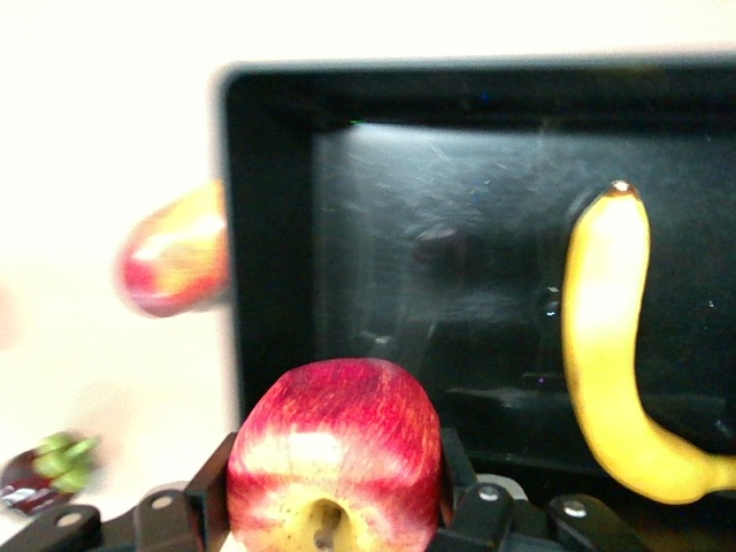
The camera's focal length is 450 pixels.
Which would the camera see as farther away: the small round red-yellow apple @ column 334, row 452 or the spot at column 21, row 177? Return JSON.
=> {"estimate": "spot at column 21, row 177"}
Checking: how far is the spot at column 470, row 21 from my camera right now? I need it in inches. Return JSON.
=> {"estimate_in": 9.4}
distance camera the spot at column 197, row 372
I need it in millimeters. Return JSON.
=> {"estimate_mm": 344}
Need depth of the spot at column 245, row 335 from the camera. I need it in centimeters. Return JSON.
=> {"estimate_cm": 21.6}
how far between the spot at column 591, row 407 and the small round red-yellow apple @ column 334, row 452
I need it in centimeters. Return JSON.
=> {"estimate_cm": 18.0}
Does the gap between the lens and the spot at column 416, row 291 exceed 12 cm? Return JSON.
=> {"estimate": true}
